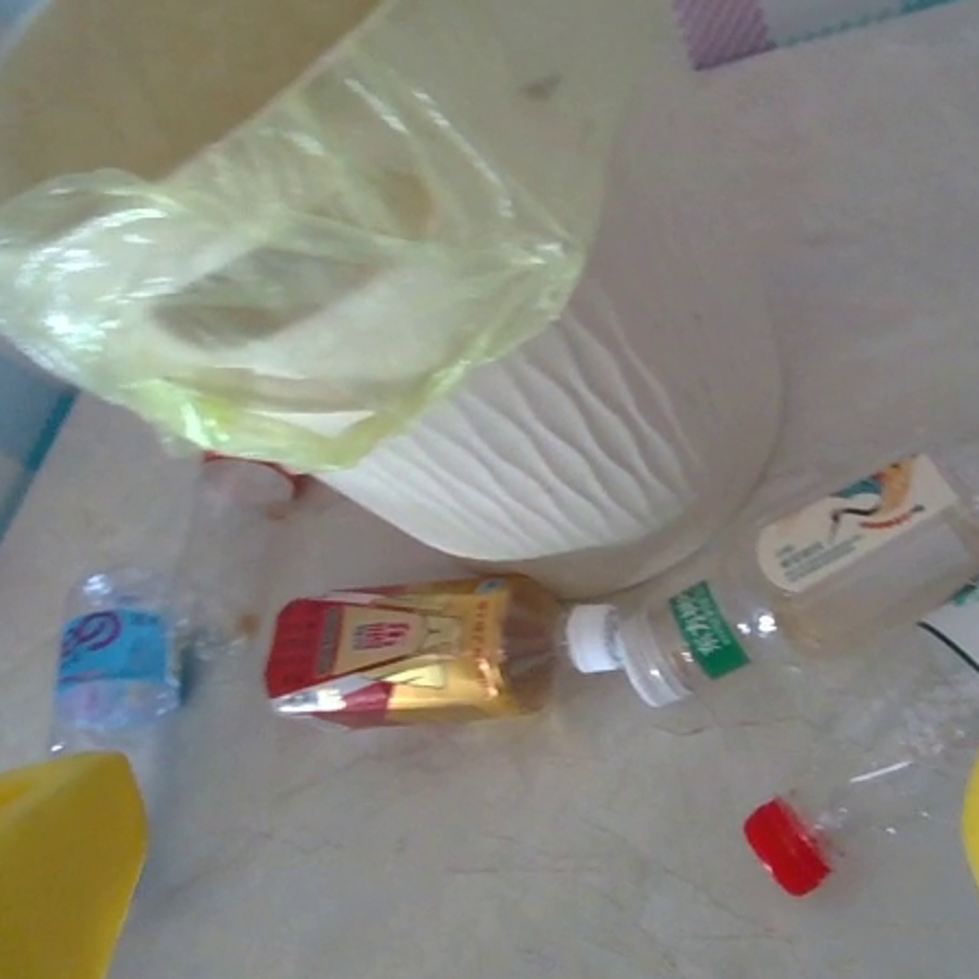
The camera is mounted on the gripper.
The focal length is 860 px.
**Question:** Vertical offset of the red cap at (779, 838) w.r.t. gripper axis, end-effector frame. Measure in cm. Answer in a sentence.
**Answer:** The up/down move of the end effector in its own frame that lines it up with the red cap at (779, 838) is 17.9 cm down.

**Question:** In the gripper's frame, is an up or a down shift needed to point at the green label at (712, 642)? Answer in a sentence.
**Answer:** To aim directly at the green label at (712, 642), the end effector must shift, in its own frame, down.

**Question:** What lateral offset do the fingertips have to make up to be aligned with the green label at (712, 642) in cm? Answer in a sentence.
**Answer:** I need to move sideways to line up with the green label at (712, 642), and the move is 7.0 cm to the right.

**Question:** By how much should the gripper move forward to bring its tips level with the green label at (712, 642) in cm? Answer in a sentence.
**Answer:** In the gripper's forward direction, the gap from the tips to the green label at (712, 642) measures 21.7 cm.

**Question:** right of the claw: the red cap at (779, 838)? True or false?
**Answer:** true

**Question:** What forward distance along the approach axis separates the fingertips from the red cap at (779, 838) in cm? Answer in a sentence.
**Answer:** The approach depth from the fingertips to the red cap at (779, 838) is about 14.7 cm.

